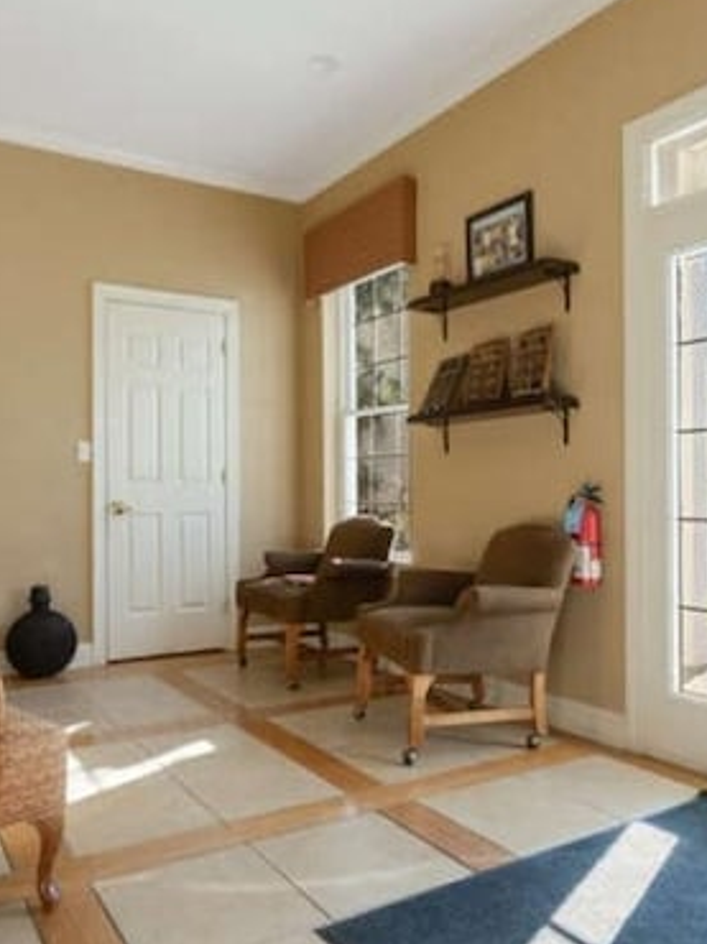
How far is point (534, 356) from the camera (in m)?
3.422
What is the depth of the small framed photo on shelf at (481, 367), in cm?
364.9
